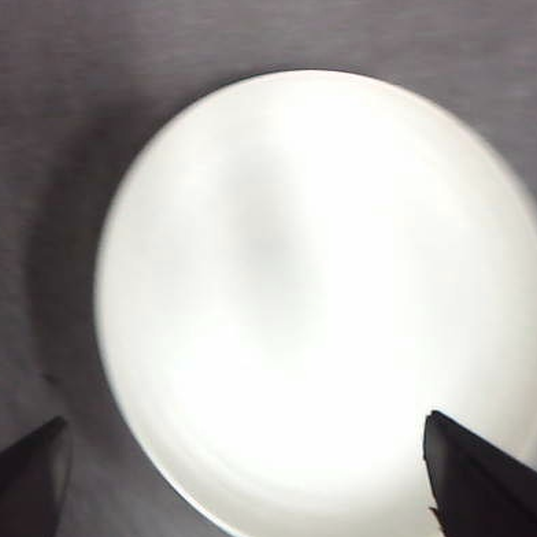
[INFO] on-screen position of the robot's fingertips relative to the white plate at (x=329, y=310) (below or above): Below.
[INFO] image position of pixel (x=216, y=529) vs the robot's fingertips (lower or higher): Lower.
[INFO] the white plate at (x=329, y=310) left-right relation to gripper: Right.
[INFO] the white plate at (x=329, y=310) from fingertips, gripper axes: Right: 0.035 m / down: 0.041 m / forward: 0.158 m.
